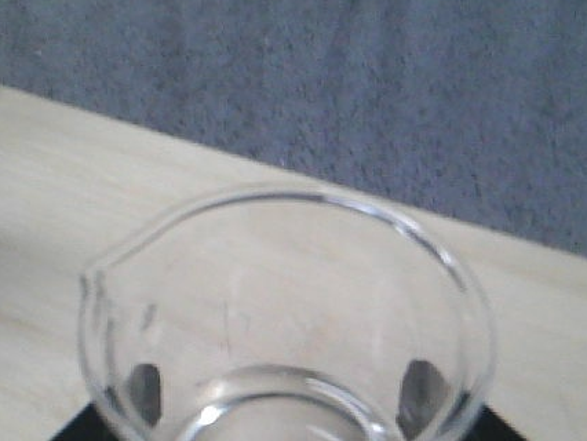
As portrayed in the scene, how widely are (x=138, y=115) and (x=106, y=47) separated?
0.076 metres

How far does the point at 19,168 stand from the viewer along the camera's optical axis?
0.796 feet

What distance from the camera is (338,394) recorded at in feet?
0.449

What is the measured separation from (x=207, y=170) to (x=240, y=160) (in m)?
0.013

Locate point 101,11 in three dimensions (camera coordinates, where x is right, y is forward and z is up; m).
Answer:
(-0.114, 0.402, 0.123)

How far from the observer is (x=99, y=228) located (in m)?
0.217

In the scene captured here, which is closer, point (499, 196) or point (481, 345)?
point (481, 345)

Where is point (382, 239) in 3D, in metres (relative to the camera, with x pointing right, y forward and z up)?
(0.028, 0.214, -0.006)

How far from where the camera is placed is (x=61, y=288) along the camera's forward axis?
19.6cm

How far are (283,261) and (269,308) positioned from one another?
0.011 metres

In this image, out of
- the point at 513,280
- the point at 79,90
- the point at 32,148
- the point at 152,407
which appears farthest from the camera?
the point at 79,90

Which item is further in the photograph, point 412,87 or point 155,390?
point 412,87

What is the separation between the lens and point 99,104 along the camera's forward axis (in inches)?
12.47

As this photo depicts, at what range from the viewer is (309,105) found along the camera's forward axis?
0.318 m

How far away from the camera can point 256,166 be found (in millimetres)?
246

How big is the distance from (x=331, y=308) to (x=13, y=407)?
3.30 inches

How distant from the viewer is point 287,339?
14.4cm

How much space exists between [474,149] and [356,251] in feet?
0.561

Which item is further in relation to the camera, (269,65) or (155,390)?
(269,65)

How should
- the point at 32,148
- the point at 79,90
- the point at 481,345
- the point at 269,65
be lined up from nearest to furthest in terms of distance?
the point at 481,345
the point at 32,148
the point at 79,90
the point at 269,65

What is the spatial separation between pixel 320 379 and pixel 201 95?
0.212m

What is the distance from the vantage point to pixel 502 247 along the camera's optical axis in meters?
0.210

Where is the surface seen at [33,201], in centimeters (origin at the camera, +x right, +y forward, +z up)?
(-8.7, 22.8, 0.6)
